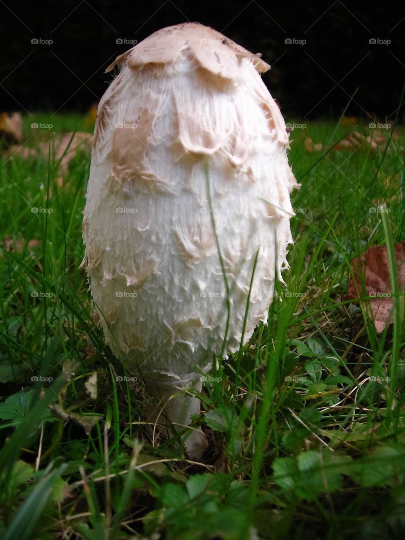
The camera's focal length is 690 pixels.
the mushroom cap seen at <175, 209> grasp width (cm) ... 5.9
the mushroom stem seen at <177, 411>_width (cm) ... 1.7
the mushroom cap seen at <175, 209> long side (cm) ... 10.2
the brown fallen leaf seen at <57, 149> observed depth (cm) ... 49.8
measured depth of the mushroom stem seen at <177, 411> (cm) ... 23.1
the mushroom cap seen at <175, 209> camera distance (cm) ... 19.4
